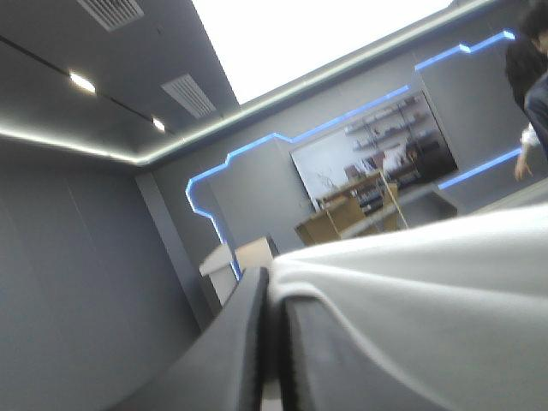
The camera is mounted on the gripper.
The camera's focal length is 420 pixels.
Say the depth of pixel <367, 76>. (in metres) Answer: Roughly 5.171 m.
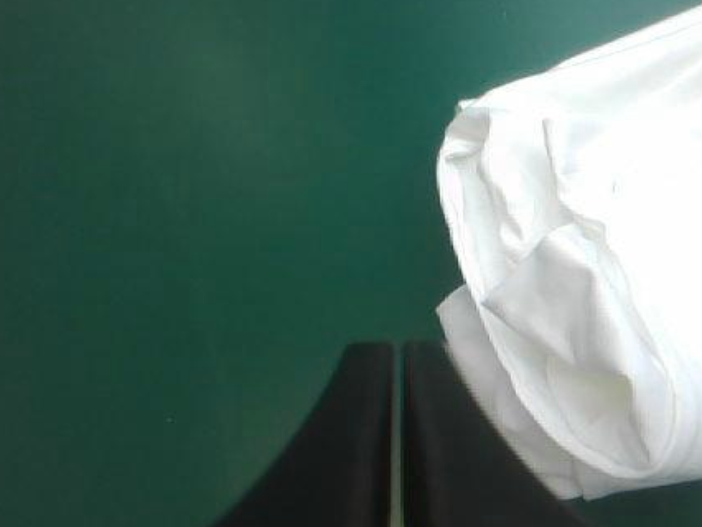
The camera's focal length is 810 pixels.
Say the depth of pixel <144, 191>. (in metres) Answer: Roughly 0.432 m.
